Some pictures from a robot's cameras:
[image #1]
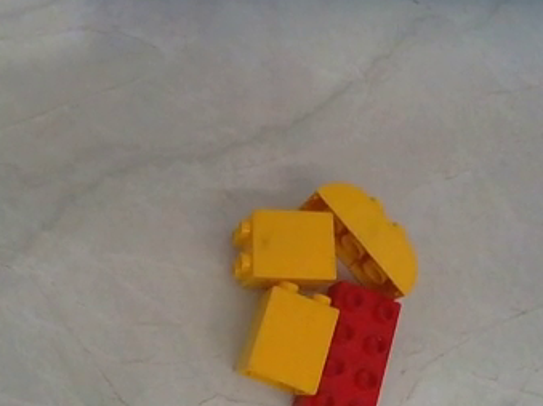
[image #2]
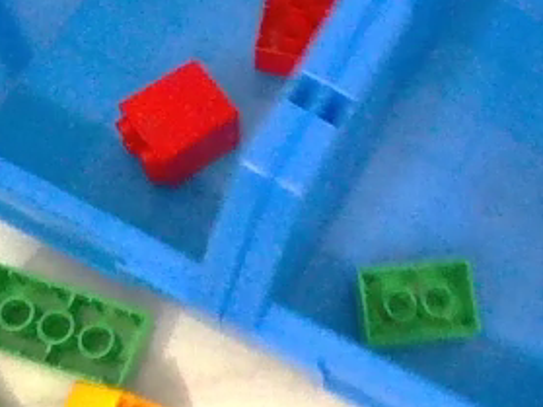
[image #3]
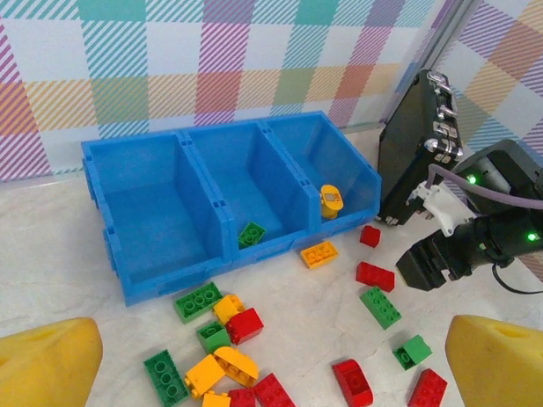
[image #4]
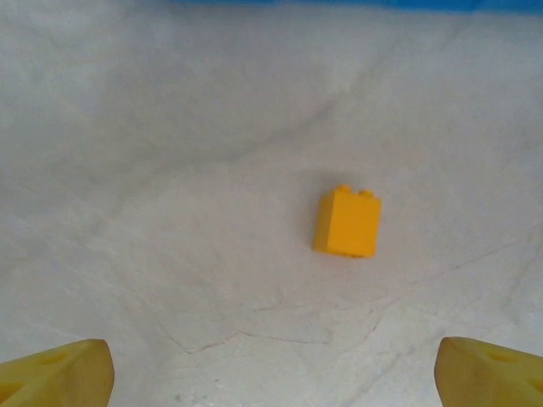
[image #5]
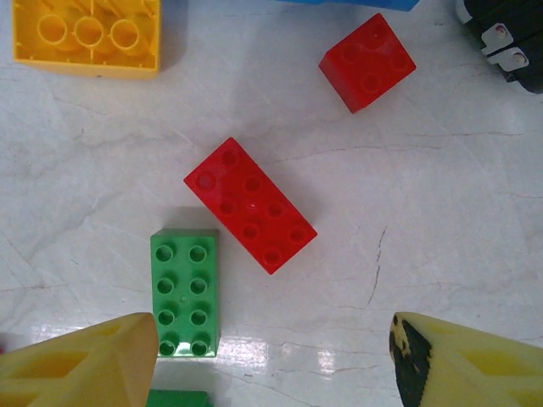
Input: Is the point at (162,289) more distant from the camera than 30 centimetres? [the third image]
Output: yes
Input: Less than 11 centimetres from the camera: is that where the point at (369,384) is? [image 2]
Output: no
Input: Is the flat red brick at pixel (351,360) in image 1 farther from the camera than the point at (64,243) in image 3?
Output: no
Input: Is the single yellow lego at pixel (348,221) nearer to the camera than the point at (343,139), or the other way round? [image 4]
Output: the single yellow lego at pixel (348,221)
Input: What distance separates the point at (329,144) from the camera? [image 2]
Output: roughly 23.9 centimetres
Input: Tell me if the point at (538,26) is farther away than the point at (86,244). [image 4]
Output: yes
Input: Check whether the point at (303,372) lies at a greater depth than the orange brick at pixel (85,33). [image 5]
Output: yes
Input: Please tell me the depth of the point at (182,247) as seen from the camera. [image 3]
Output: roughly 56.1 centimetres
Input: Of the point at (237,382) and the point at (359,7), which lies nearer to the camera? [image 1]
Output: the point at (237,382)
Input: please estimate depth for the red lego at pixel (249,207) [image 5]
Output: roughly 15.8 centimetres
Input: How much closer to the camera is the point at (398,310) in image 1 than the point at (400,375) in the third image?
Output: 20.8 centimetres
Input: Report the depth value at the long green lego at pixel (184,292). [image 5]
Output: roughly 16.4 centimetres
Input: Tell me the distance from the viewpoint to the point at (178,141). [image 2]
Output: roughly 32.2 centimetres
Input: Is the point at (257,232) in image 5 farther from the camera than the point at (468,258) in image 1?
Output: no
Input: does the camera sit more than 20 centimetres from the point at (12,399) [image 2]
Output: yes
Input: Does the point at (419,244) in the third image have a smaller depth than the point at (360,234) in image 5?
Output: no
